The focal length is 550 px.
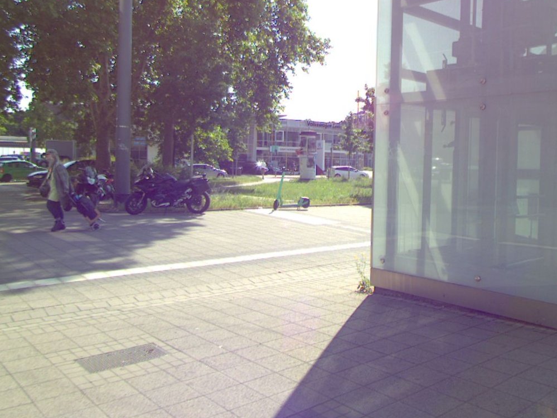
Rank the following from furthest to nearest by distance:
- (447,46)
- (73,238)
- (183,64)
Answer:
1. (183,64)
2. (73,238)
3. (447,46)

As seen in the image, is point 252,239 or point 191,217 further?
point 191,217

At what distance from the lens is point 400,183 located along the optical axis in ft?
20.6

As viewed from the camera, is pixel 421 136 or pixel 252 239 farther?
pixel 252 239

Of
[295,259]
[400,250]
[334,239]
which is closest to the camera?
[400,250]

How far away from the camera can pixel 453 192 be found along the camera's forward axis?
5.74m

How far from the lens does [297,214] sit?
14.5 metres

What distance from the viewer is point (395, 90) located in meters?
6.25

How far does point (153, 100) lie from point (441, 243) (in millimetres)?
13155

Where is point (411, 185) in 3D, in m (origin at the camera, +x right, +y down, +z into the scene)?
(1.49, -0.25, 6.17)

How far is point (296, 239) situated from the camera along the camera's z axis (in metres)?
10.6

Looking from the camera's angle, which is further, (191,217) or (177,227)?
(191,217)

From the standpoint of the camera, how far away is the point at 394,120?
6286 mm

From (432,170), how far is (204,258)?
4.00 meters

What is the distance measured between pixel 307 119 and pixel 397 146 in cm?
7062

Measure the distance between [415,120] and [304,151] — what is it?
134 feet

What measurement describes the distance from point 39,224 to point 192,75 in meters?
7.42

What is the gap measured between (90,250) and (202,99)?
30.6 feet

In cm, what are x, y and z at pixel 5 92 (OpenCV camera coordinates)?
(-1343, -550, 2741)

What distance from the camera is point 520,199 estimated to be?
17.1 feet

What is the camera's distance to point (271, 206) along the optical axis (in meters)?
15.9

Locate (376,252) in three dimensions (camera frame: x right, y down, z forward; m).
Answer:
(1.16, 0.49, 6.55)

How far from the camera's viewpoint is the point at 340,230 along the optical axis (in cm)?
1189
